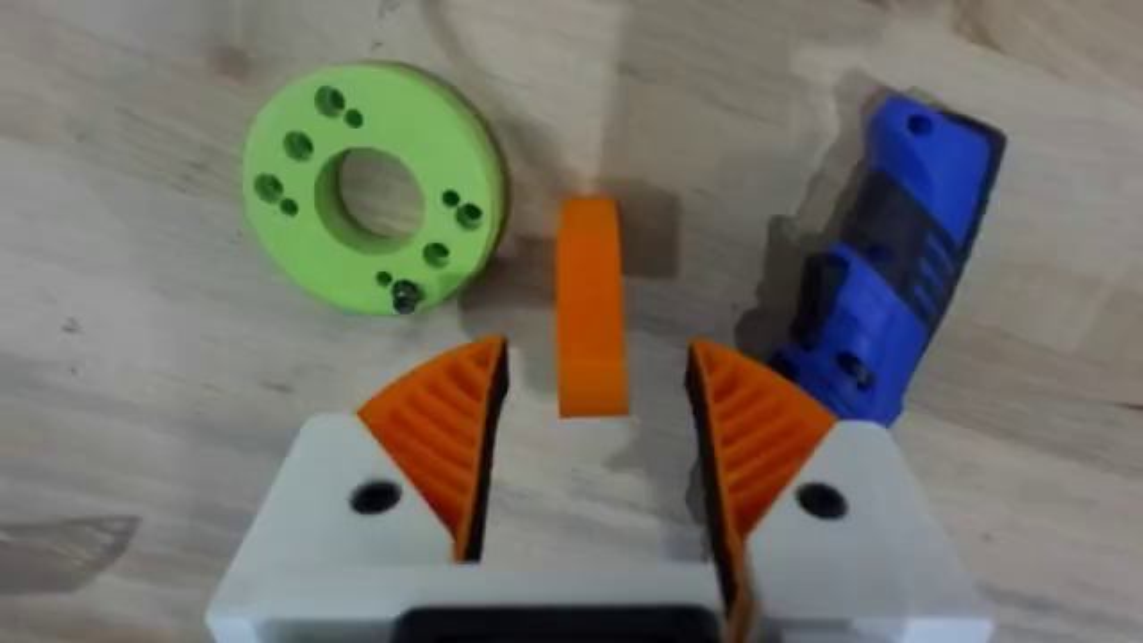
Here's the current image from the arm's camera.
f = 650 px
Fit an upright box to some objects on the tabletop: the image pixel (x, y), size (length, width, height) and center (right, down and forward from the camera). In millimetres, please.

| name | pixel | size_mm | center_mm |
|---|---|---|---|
| orange plastic block | [592, 367] | [40, 20, 89] | [6, -13, 214] |
| green plastic ring | [295, 145] | [88, 84, 22] | [-68, -47, 235] |

